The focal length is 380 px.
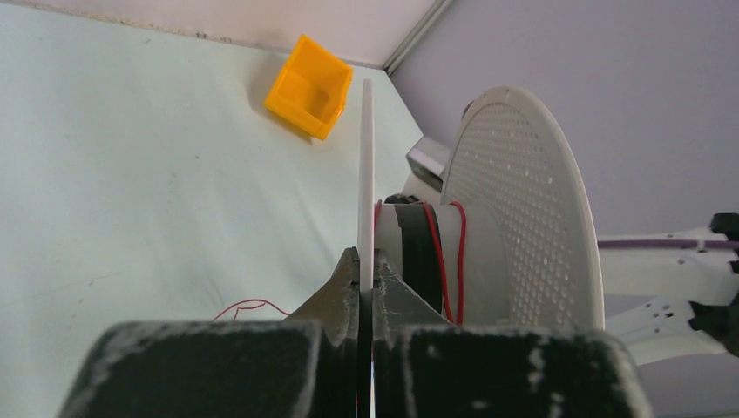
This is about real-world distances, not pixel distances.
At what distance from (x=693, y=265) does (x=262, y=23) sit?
75.4 centimetres

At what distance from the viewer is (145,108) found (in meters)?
0.52

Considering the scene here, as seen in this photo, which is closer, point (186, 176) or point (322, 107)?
point (186, 176)

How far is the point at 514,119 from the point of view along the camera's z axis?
0.16 m

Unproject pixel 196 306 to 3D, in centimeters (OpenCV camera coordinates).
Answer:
(-20.2, 11.1, 42.9)

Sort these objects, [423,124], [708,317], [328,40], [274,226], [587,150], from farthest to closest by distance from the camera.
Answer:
[423,124] > [328,40] > [587,150] > [274,226] > [708,317]

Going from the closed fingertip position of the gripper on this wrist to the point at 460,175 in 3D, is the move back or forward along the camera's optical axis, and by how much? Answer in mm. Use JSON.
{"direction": "forward", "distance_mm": 66}

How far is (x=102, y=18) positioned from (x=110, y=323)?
461 millimetres

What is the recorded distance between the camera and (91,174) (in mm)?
433

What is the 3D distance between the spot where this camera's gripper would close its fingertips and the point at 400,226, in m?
0.03

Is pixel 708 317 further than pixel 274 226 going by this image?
No

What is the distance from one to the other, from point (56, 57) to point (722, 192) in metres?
1.02

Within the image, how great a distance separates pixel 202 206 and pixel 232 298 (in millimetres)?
129

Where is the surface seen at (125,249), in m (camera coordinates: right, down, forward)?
(-0.274, 0.045, 0.414)

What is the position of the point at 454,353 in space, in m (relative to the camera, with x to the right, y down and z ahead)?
(0.007, 0.013, 0.033)

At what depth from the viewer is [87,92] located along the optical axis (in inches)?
18.93

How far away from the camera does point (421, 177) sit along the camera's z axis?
1.035 ft

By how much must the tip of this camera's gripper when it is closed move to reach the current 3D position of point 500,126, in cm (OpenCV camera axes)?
(5.9, -5.6, 1.8)

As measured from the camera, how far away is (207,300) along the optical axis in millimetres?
439

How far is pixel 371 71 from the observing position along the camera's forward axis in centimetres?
95.1

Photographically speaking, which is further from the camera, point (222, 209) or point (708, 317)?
point (222, 209)

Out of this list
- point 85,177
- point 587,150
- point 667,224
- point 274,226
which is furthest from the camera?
point 587,150

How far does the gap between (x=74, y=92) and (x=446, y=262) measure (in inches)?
21.30

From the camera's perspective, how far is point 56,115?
1.453ft

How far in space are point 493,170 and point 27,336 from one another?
0.42 m

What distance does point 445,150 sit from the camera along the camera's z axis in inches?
11.86

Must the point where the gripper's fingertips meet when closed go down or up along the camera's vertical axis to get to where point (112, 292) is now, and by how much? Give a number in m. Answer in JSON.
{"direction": "down", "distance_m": 0.067}
